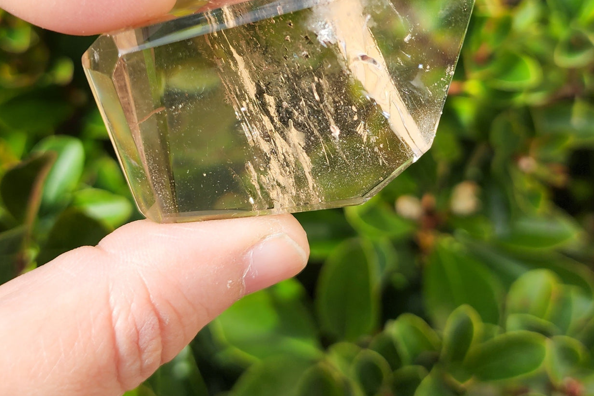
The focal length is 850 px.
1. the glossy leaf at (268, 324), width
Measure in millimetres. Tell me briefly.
From the image, the width of the glossy leaf at (268, 324) is estimated at 15 mm.
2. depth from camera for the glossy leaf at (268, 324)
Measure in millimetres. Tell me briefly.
Relative to the camera, the glossy leaf at (268, 324) sits at a depth of 193 mm.
